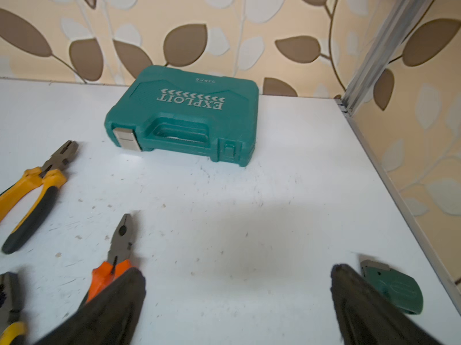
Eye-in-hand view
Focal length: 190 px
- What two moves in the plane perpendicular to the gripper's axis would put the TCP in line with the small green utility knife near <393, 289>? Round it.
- To line the gripper up with the small green utility knife near <393, 289> in its own frame, it should move 19 cm to the right and 14 cm down.
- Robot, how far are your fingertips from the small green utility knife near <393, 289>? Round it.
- Roughly 25 cm.
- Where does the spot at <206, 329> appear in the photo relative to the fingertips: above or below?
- The spot at <206, 329> appears below the fingertips in the photo.
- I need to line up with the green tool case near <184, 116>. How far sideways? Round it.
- For the green tool case near <184, 116>: 9 cm to the left.
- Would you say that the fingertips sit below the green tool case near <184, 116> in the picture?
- Yes.
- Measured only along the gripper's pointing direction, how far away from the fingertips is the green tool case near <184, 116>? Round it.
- Around 27 cm forward.
